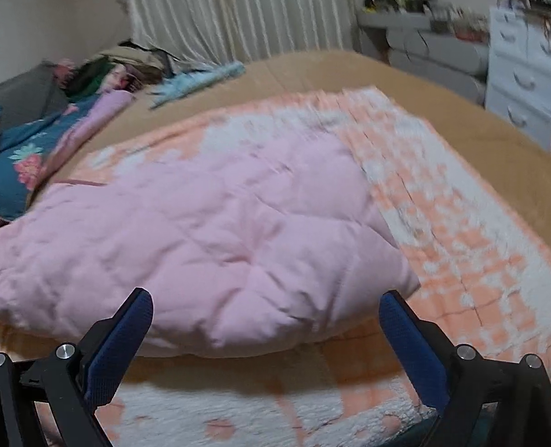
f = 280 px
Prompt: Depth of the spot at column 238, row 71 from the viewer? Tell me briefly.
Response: I'd say 51.3 inches.

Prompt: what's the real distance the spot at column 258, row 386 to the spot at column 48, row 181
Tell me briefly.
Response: Around 40.1 inches, point to point.

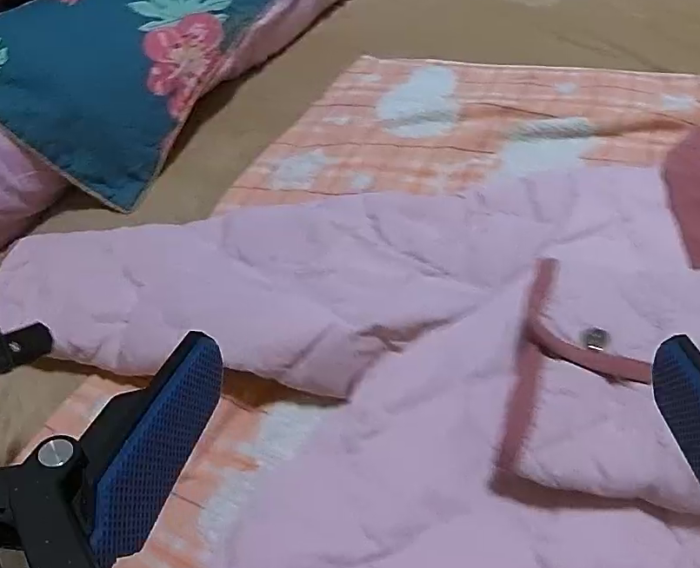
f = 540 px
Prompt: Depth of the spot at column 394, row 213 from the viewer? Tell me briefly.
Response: I'd say 15.9 inches.

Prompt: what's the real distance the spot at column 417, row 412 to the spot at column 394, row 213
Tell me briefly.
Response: Around 6.7 inches, point to point.

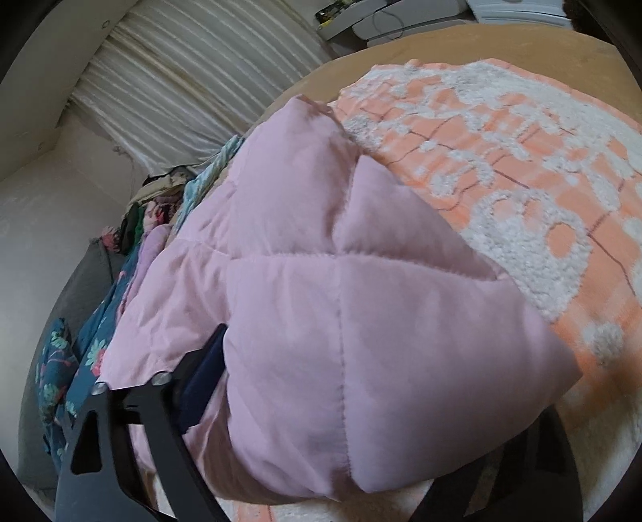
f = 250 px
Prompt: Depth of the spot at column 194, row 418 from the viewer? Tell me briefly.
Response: I'd say 2.4 inches.

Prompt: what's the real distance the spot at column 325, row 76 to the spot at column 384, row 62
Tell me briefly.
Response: Around 15.9 inches, point to point.

